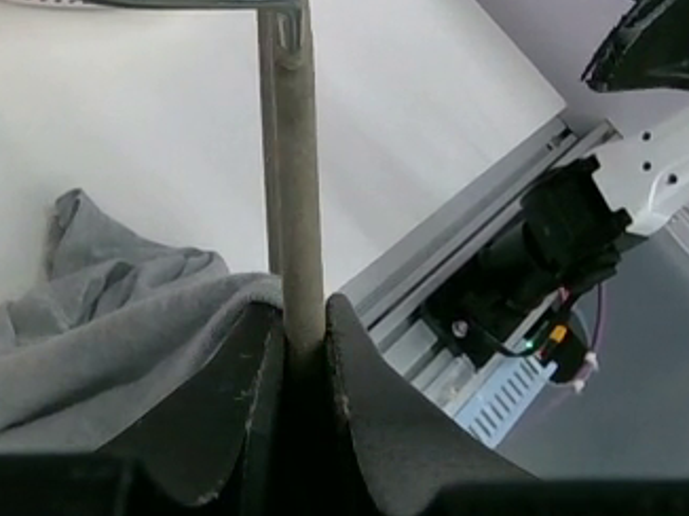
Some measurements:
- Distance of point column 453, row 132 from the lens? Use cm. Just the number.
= 80.6
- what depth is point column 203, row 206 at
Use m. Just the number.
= 0.612
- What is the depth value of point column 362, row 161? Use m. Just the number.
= 0.723
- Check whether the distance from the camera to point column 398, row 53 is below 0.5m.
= no
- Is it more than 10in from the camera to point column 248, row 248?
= yes
